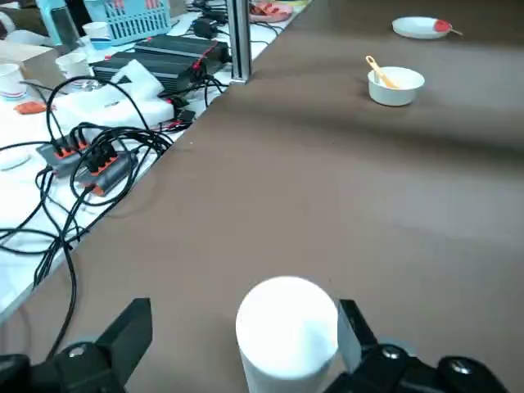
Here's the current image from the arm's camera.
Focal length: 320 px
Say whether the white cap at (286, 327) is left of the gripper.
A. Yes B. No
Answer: B. No
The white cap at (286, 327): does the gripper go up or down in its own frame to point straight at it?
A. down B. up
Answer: A. down
